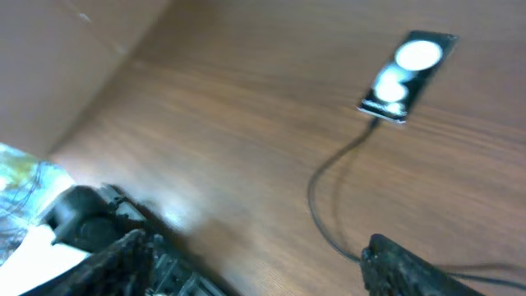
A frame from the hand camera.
Tell me how far into the scene the phone sits, measured from the camera. Answer in cm. Number only. -> 41.3
Width across the phone, please. Answer in cm. Number only. -> 7.1
